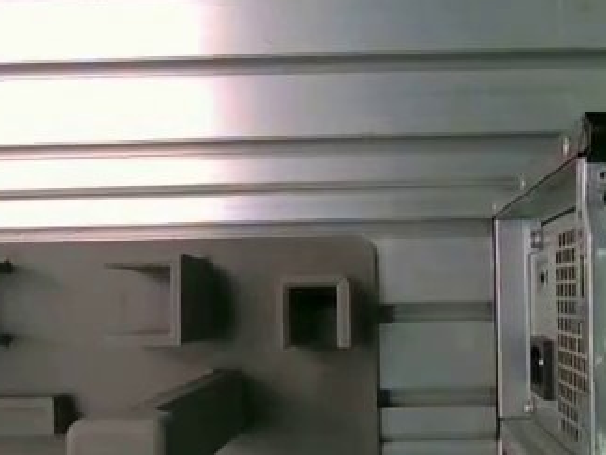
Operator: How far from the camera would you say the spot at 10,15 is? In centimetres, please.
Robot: Somewhere near 38.0 cm.
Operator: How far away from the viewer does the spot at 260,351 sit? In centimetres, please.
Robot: Its depth is about 34.4 cm.
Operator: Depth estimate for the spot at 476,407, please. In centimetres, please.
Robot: About 33.5 cm.
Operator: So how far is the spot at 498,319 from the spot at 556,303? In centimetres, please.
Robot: I'd say 6.0 cm.
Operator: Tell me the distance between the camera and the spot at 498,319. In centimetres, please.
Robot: I'd say 32.9 cm.
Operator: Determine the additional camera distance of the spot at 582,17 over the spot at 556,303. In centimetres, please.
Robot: I'd say 7.4 cm.
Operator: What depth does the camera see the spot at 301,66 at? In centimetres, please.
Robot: 36.0 cm, roughly.
